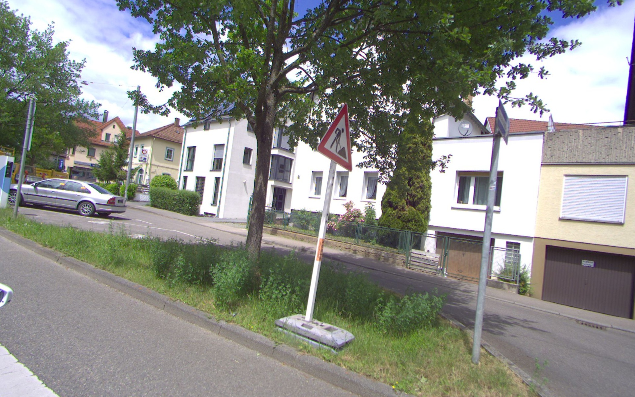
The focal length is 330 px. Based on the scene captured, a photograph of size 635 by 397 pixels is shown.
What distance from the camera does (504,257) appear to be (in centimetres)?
1305

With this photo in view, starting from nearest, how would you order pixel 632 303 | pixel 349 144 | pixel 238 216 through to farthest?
pixel 349 144 → pixel 632 303 → pixel 238 216

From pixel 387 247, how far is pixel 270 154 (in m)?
9.51

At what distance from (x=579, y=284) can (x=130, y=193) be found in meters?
35.1

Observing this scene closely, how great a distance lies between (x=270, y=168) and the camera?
22.0 feet

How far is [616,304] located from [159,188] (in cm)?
2976

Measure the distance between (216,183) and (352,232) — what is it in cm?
1548

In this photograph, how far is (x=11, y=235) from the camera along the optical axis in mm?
6973

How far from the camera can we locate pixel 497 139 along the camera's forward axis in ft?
12.2

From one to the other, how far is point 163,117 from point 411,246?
36.1ft

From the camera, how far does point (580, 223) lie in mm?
11665

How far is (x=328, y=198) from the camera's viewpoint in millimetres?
19714

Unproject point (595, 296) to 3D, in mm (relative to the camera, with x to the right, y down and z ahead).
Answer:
(9653, 2985, 11388)

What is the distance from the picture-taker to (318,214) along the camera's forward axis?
18386 millimetres

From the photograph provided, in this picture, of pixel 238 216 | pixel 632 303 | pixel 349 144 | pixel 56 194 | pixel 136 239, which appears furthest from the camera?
pixel 238 216

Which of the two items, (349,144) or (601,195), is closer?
(349,144)

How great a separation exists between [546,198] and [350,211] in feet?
27.5

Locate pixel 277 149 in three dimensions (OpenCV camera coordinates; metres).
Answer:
(-3.69, -5.00, 29.47)

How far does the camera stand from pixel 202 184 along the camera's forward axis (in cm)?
2989

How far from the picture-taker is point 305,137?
31.2 feet

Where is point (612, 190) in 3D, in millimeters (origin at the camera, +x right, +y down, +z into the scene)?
(10120, -573, 11254)

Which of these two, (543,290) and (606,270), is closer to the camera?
(606,270)

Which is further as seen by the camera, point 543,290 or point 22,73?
point 22,73
